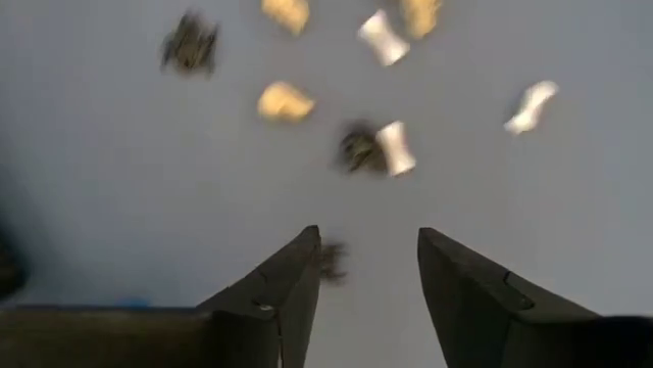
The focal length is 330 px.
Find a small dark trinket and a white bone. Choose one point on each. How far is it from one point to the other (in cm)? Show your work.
Small dark trinket: at (189, 46), depth ≈ 16.5 cm
White bone: at (541, 92), depth ≈ 17.1 cm
Difference across the image ≈ 18.2 cm
Depth difference = 17.1 - 16.5 = 0.6 cm
Distance = sqrt(difference across the image^2 + depth difference^2) = sqrt(18.2^2 + 0.6^2) = 18.2 cm
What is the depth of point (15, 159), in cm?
16.9
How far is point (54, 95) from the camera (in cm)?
16.7
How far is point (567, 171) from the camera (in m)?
0.18
